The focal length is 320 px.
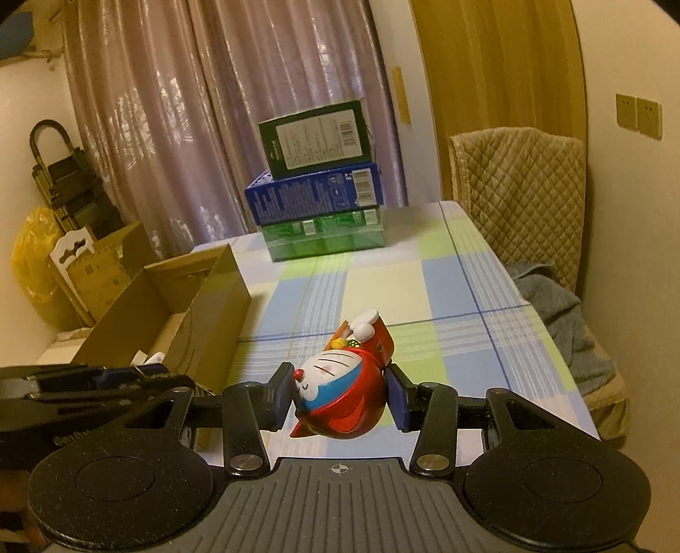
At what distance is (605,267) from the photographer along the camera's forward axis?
0.716 meters

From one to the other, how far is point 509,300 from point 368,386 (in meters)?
0.431

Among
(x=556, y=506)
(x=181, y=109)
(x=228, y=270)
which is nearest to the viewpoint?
(x=556, y=506)

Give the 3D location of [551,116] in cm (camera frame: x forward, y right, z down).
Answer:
(63.6, 58.7, -49.4)

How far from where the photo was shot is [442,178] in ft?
2.583

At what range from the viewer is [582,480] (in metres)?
0.041

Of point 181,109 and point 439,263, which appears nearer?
point 439,263

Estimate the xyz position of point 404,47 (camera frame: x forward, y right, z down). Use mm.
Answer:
(729, 195, -743)

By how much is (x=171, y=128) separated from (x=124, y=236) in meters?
0.746

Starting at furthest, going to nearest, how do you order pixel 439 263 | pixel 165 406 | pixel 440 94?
pixel 440 94
pixel 439 263
pixel 165 406

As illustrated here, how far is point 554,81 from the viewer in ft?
1.879

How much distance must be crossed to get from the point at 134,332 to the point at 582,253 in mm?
1271

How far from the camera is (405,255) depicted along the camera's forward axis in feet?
2.095

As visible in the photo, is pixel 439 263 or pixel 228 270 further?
pixel 439 263

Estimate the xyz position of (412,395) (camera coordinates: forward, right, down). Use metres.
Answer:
(0.098, 0.023, 0.033)

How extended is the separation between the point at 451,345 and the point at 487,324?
6.9 cm

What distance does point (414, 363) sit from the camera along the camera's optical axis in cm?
41.0

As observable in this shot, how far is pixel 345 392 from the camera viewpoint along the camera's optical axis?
115 millimetres

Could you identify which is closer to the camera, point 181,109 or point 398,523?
point 398,523

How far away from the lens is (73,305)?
1.191 metres

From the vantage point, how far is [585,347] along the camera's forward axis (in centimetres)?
64.7

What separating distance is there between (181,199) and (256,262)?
1.297 m

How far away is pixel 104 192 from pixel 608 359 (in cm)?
267.5
